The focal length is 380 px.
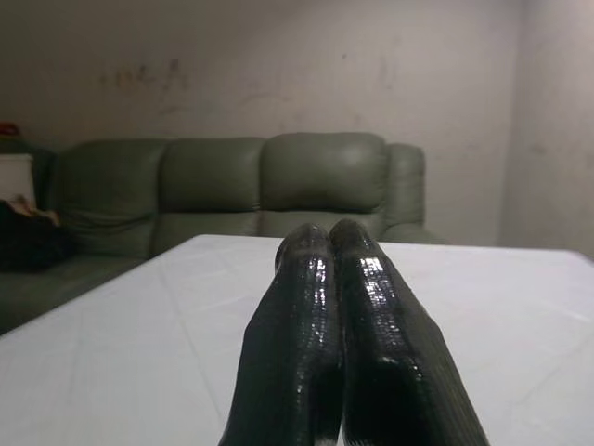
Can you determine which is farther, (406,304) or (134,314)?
(134,314)

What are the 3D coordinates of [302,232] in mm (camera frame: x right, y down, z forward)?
(1, 3, 92)

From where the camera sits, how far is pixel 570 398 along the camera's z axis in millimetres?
316

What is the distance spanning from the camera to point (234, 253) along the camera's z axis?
2.496 ft

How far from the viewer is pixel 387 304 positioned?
6.5 centimetres

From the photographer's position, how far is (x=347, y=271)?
0.243 feet

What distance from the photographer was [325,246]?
83 millimetres

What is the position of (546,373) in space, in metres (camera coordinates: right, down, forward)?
(0.230, 0.142, 0.350)

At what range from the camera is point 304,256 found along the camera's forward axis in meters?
0.07

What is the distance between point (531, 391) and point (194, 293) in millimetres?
404

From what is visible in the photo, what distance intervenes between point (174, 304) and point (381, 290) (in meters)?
0.47

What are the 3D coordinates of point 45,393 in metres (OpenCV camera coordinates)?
(-0.216, 0.150, 0.326)

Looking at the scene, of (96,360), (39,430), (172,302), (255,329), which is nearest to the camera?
(255,329)

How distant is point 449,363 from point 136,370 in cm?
36.4

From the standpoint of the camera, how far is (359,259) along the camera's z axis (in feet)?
0.25

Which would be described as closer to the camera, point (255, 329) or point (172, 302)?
point (255, 329)

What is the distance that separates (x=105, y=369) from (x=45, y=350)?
0.270 feet

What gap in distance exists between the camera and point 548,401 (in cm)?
31.1

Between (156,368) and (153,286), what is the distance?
21.3cm

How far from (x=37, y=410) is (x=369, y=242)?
1.149ft

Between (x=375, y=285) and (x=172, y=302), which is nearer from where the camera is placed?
(x=375, y=285)

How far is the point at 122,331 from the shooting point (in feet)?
1.41

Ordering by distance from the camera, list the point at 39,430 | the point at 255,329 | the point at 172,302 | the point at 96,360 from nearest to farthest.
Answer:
1. the point at 255,329
2. the point at 39,430
3. the point at 96,360
4. the point at 172,302
